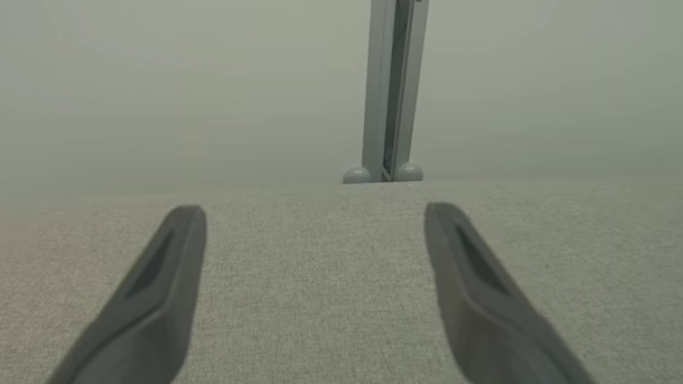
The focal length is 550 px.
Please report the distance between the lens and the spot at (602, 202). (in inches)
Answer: The spot at (602, 202) sits about 18.2 inches away.
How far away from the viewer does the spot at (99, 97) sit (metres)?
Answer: I'd estimate 0.696 metres.
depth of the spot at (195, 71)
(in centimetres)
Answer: The depth is 69.1 centimetres.
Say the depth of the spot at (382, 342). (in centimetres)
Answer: I'd say 30.1 centimetres.
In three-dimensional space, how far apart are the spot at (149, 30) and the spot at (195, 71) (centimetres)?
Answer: Approximately 7.2 centimetres.
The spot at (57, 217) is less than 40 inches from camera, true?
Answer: Yes
